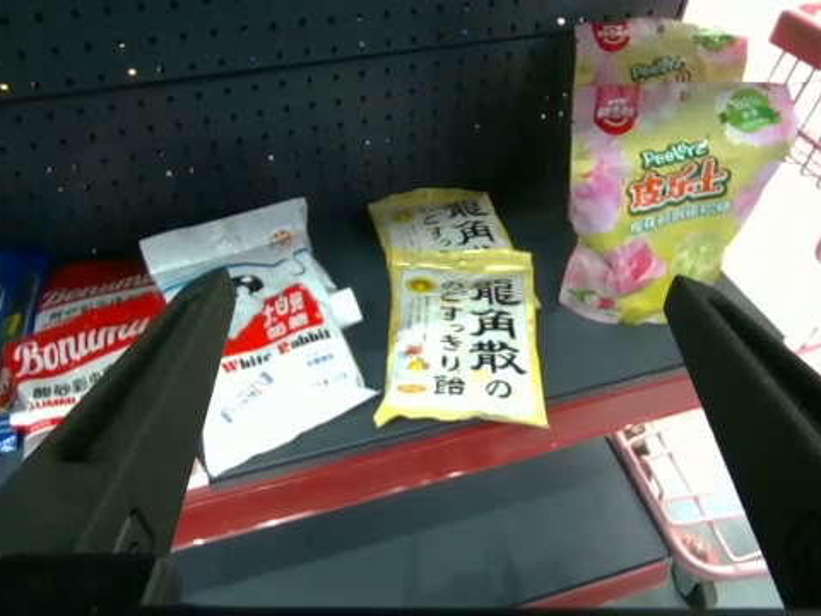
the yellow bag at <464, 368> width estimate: 12.0 centimetres
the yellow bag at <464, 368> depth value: 45.0 centimetres
